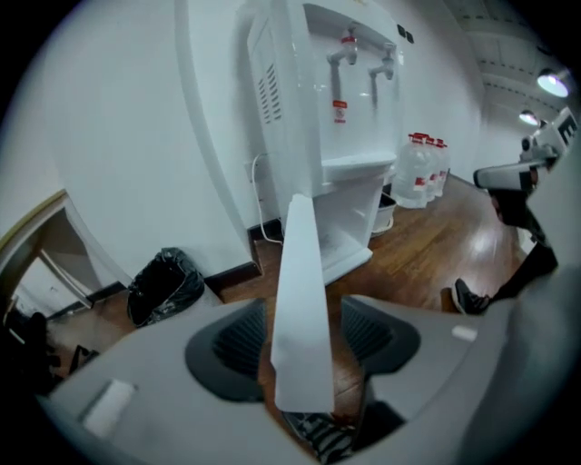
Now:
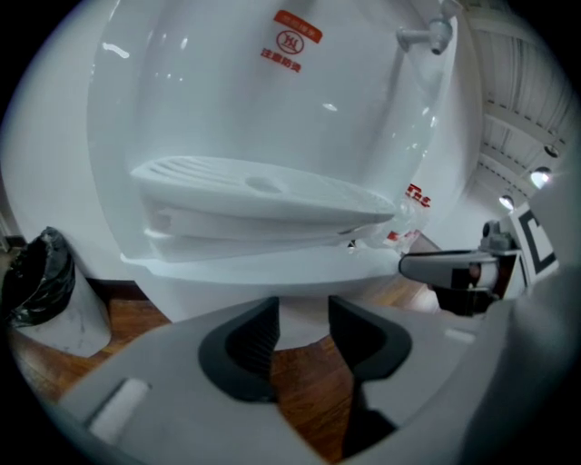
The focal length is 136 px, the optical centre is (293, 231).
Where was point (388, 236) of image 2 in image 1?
[416, 182]
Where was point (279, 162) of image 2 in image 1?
[347, 155]
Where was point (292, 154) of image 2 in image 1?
[350, 151]
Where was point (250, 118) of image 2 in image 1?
[338, 144]
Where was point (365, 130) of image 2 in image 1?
[370, 130]
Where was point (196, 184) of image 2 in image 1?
[340, 165]
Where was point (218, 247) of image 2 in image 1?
[342, 184]
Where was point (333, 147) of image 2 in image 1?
[361, 143]
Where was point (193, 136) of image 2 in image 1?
[327, 153]
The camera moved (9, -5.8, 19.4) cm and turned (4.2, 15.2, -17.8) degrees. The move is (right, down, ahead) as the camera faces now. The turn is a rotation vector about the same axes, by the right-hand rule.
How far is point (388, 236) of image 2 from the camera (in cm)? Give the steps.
In image 1: (416, 182)
Lens distortion: too large to triangulate
Depth by eye ≈ 69.4 cm
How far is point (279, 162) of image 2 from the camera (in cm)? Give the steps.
In image 1: (347, 155)
Lens distortion: too large to triangulate
Depth by eye ≈ 9.2 cm
